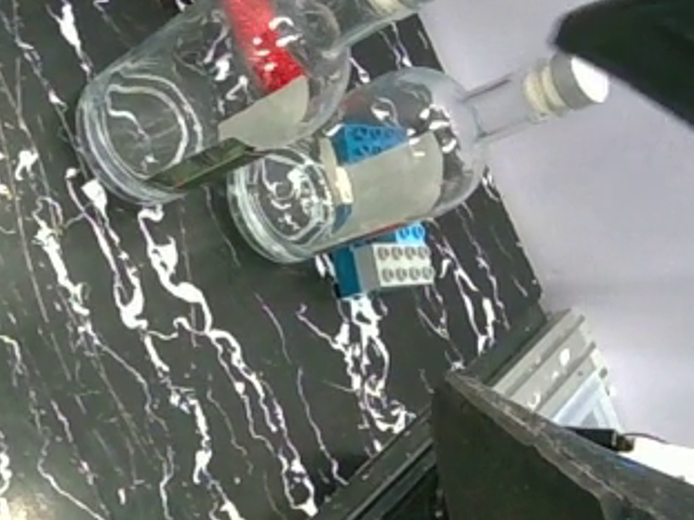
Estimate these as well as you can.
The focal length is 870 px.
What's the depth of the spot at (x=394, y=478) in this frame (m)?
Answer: 0.658 m
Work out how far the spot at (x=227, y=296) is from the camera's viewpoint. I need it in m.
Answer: 0.576 m
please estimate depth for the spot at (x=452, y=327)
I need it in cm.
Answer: 75.5 cm
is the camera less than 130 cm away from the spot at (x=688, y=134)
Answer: Yes
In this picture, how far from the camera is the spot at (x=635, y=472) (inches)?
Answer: 4.2 in
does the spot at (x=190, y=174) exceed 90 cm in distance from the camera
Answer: No
